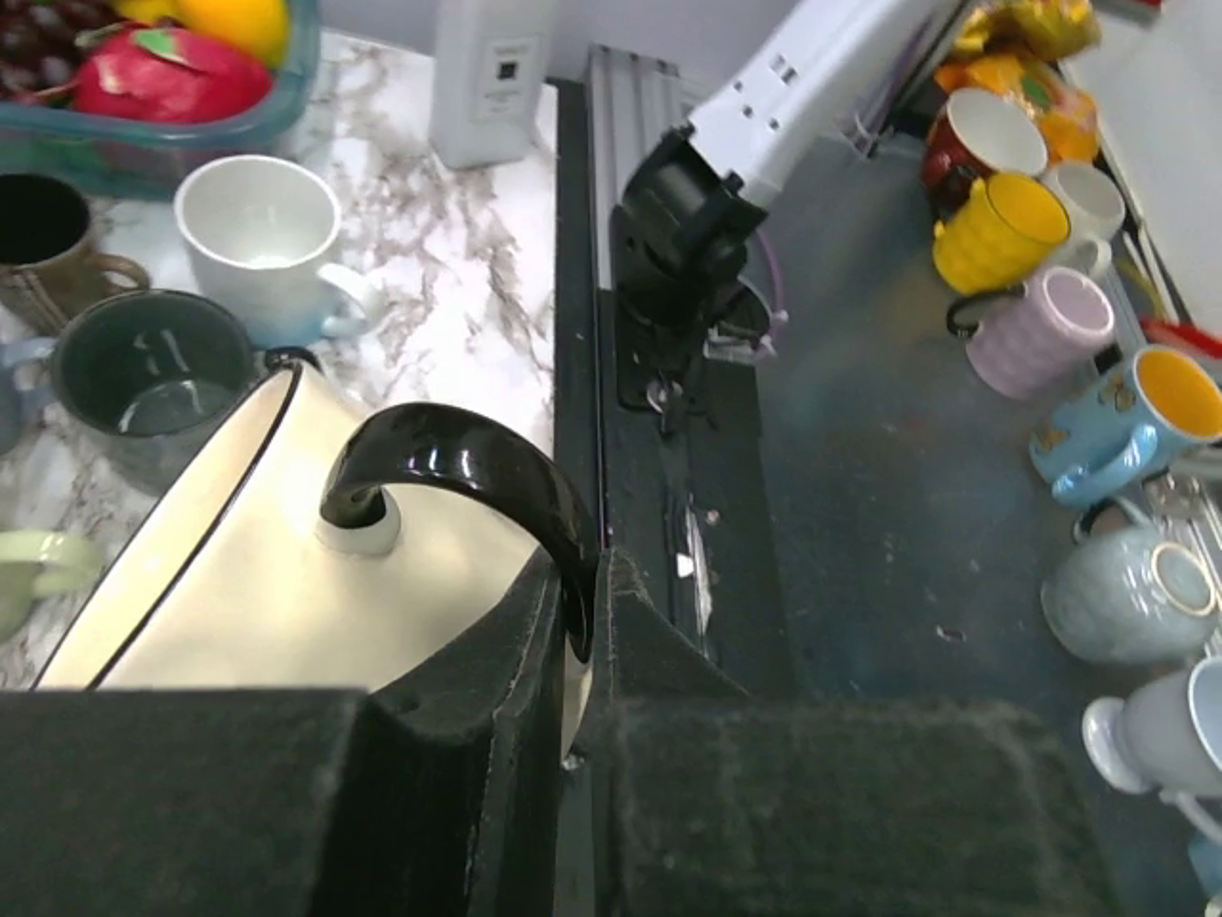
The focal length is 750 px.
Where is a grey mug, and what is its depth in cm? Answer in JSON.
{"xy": [1131, 600], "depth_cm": 52.0}
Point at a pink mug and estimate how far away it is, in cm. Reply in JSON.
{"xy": [1045, 325], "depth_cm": 62.2}
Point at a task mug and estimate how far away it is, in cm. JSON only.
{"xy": [260, 218], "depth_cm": 47.8}
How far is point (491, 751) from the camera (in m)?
0.048
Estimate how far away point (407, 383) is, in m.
0.510
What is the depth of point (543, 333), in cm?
56.3
